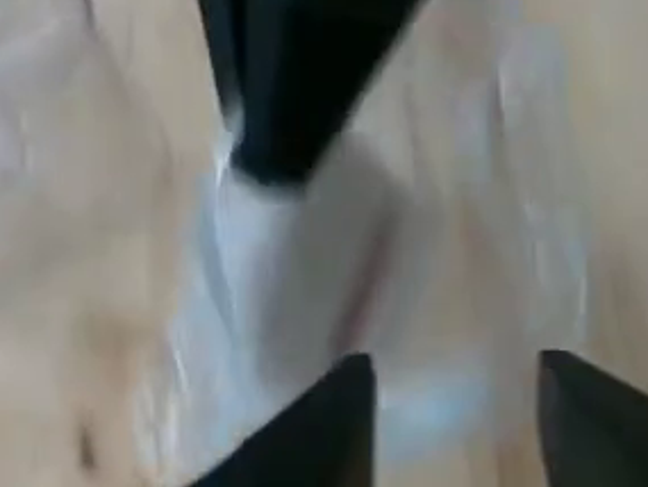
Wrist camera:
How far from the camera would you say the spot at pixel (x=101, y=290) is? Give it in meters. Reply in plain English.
Measured from the camera, the spot at pixel (x=101, y=290) is 0.345 meters away.
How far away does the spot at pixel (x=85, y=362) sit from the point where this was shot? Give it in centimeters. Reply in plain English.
From the viewpoint of this photo, the spot at pixel (x=85, y=362) is 33.2 centimeters away.
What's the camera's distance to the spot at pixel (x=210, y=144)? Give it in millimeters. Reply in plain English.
Looking through the camera, the spot at pixel (x=210, y=144) is about 364 millimeters away.
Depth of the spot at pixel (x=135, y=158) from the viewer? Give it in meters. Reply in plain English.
The spot at pixel (x=135, y=158) sits 0.369 meters from the camera.
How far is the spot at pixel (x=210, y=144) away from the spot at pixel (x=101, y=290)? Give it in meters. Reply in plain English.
distance from the spot at pixel (x=210, y=144) to the spot at pixel (x=101, y=290) is roughly 0.086 meters
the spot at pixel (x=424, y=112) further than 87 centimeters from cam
no
